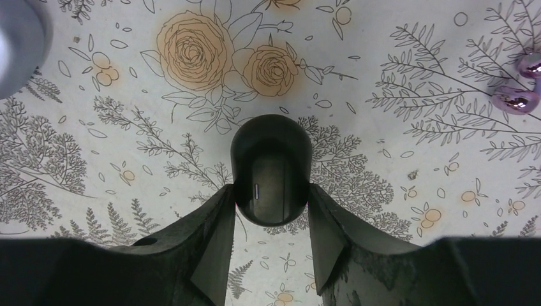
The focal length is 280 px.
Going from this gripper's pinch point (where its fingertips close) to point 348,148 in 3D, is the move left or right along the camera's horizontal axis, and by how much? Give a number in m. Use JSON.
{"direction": "right", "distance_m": 0.045}

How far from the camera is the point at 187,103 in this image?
155 mm

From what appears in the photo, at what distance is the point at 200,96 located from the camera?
15.3 cm

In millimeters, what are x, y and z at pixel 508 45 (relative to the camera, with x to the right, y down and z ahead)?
(115, -54, 133)

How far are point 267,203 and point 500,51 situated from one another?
138 mm

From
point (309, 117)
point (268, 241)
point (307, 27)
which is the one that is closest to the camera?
point (307, 27)

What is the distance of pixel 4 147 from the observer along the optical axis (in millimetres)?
175

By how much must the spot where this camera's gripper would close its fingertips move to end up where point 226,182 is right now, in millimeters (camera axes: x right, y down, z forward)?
(-30, -1, 29)

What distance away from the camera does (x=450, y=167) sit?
166 millimetres

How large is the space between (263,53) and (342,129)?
0.199 ft

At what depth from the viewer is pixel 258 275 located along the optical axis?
0.218 meters

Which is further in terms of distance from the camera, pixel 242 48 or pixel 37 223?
pixel 37 223

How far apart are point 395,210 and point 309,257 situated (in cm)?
7.1

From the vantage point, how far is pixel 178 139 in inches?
6.54

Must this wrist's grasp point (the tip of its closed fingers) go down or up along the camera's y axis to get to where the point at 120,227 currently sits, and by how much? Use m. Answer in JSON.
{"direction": "down", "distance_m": 0.034}

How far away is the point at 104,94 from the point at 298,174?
0.119 m

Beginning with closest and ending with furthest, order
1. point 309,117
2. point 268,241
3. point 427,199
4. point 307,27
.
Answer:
point 307,27 → point 309,117 → point 427,199 → point 268,241

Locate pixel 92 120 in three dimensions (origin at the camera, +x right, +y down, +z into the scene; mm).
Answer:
(-108, -21, 163)

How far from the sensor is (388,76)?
0.469ft

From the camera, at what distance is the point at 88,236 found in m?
0.208

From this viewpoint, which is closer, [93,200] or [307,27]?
[307,27]

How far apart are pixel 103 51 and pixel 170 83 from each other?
0.122ft

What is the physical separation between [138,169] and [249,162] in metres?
0.090

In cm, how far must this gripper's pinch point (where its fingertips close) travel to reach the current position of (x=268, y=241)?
6.8

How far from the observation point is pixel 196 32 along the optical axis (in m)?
0.138

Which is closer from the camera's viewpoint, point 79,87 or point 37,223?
point 79,87

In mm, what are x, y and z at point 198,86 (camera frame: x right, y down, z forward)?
(-41, -38, 151)
